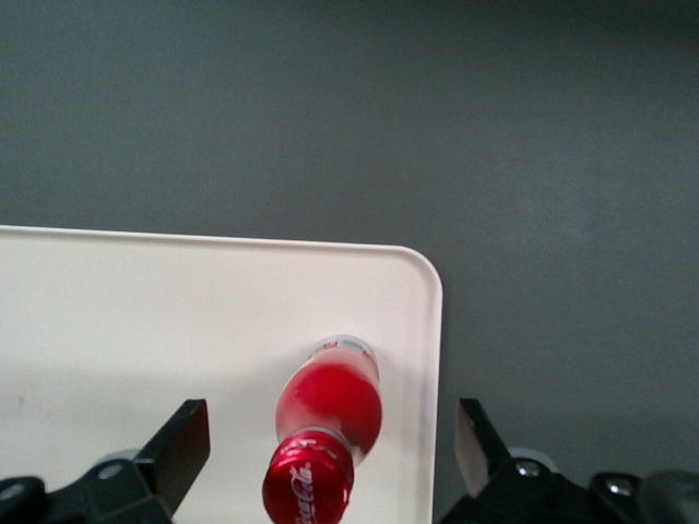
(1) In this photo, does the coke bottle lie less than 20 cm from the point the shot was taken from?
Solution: Yep
